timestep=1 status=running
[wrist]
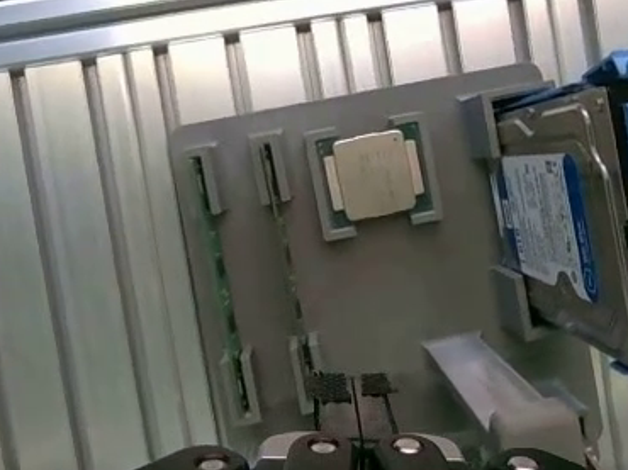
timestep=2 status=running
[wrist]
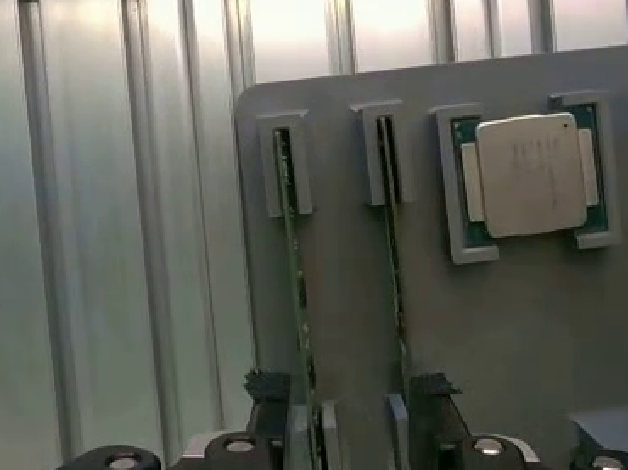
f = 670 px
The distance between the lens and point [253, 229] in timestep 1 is 363 millimeters.
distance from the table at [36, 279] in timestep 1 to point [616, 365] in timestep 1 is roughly 293 millimeters
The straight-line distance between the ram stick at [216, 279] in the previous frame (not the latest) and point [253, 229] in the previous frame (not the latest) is 37 millimeters.
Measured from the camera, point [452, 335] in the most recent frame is 259 millimeters away.
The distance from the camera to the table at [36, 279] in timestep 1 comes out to 371 millimeters.
